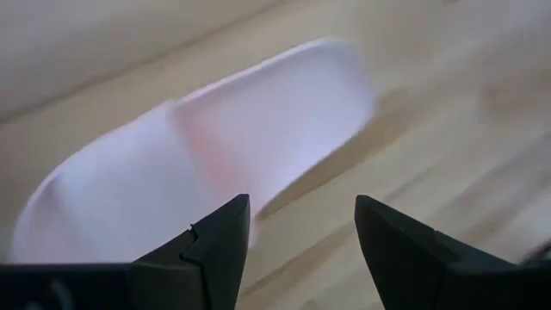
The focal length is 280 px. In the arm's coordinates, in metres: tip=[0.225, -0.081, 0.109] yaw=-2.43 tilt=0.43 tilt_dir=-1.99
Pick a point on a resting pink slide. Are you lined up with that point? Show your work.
Resting pink slide: pixel (228, 141)
Going straight down, the gripper lands at: (244, 166)
Offset right in the picture ≈ -0.010 m
Offset up in the picture ≈ 0.017 m
Picture right, in the arm's axes = (cos(yaw), sin(yaw)) = (cos(-2.43), sin(-2.43)) = (-0.757, -0.653)
Picture up, in the arm's axes = (-sin(yaw), cos(yaw)) = (0.653, -0.757)
Move = offset right × picture right + offset up × picture up = -0.010 × (-0.757, -0.653) + 0.017 × (0.653, -0.757) = (0.019, -0.006) m
New position = tip + move = (0.225, -0.081) + (0.019, -0.006) = (0.244, -0.087) m
Length of the move = √(0.019² + (-0.006)²) = 0.01992 m
Lined up (within 0.02 m)? 0.01992 < 0.02, so yes
